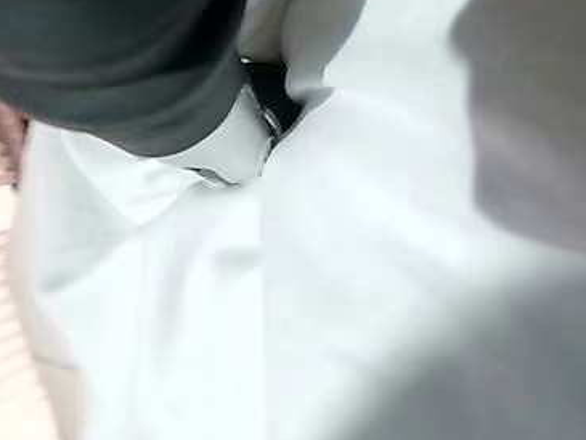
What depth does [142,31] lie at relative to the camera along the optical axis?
0.084 meters

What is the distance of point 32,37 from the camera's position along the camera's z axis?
0.267 feet

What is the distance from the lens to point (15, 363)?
1010mm

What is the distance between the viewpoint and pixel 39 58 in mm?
85

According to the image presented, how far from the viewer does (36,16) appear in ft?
0.255
